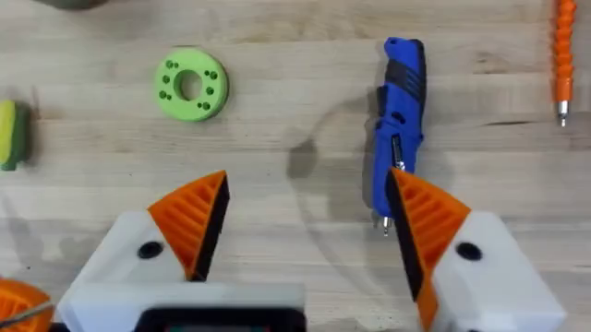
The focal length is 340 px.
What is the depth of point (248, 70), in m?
0.425
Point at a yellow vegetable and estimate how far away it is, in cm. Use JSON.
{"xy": [7, 136], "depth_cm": 43.4}
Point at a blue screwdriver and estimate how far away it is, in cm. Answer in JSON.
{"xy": [401, 110], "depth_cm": 37.2}
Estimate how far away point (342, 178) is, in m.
0.424
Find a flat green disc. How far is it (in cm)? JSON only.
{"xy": [192, 85], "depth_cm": 43.0}
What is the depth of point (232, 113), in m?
0.432
